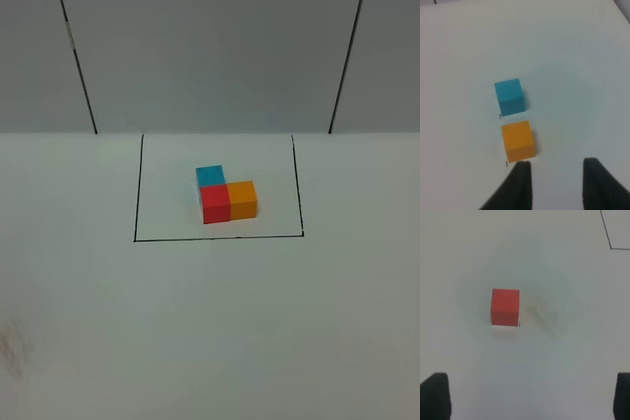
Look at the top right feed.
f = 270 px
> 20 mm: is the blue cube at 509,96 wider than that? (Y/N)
Y
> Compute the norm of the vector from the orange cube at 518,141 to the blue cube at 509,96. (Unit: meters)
0.083 m
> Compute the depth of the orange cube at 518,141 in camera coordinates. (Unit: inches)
14.5 in
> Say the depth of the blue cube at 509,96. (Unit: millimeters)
417 mm
